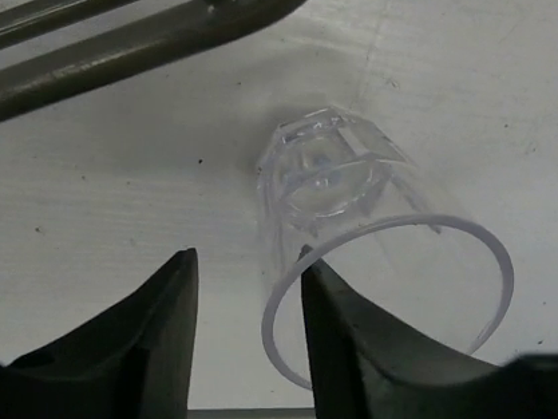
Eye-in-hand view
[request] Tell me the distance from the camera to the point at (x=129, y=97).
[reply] 6.2 inches
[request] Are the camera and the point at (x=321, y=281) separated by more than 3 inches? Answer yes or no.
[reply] Yes
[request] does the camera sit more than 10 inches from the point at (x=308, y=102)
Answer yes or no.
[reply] No
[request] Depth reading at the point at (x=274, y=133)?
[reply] 6.9 inches
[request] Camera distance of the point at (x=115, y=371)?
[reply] 2.7 inches
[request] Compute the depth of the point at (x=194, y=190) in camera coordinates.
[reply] 7.2 inches
